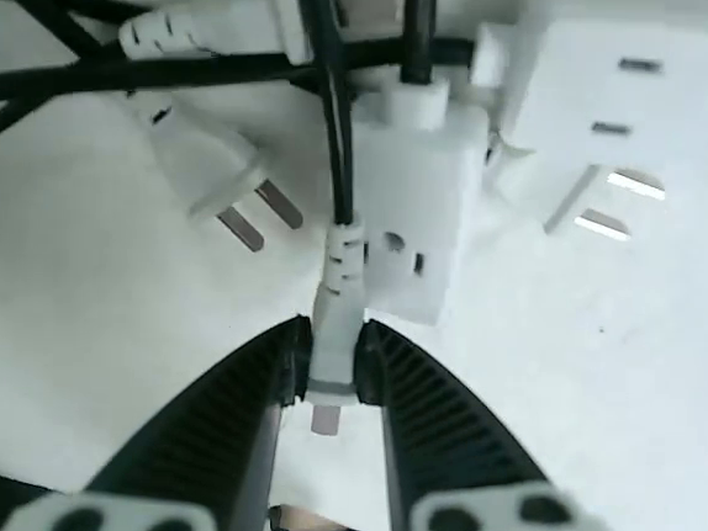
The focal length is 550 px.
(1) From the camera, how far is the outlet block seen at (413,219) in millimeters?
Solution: Estimated at 115 millimeters.
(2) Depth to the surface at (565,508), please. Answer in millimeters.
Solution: Depth: 78 millimeters.
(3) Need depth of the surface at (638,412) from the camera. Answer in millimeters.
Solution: Around 178 millimeters.
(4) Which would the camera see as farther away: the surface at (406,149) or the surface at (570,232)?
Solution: Probably the surface at (570,232).
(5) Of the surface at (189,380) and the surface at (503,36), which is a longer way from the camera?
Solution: The more distant is the surface at (189,380).
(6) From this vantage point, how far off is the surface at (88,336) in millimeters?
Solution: Around 173 millimeters.
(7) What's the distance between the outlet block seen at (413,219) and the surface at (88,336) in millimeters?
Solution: That's roughly 115 millimeters.
